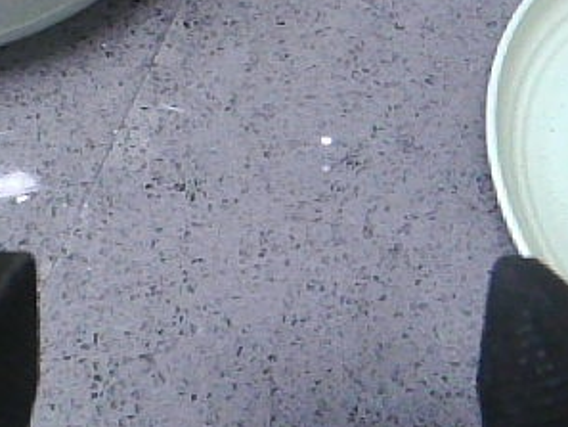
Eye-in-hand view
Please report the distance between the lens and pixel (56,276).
~32.8 cm
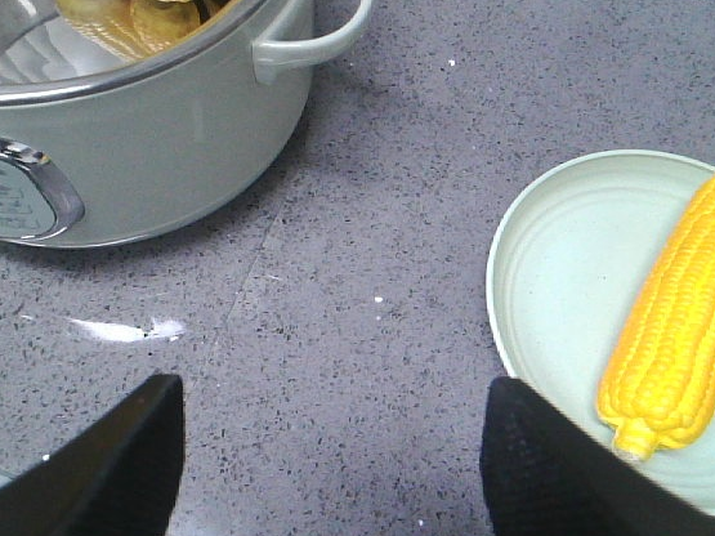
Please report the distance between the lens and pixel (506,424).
~10.8 cm
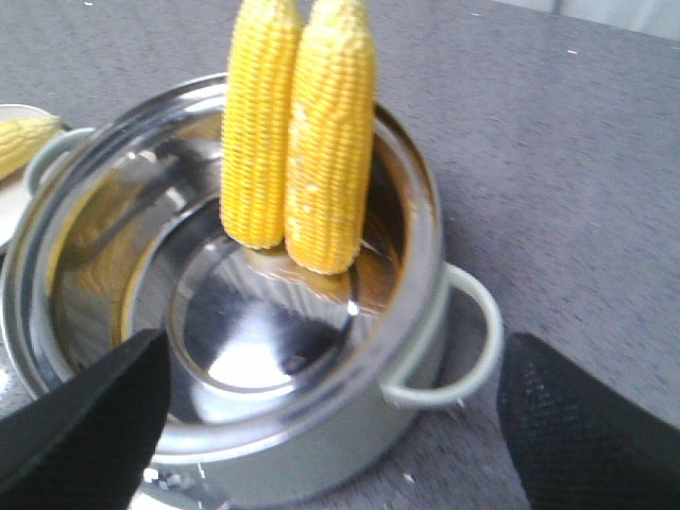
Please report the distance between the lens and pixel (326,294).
~34.7 cm
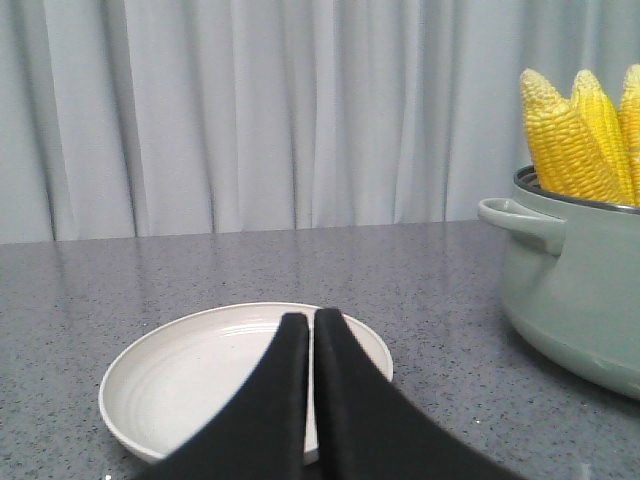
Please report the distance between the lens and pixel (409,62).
~71.8 cm
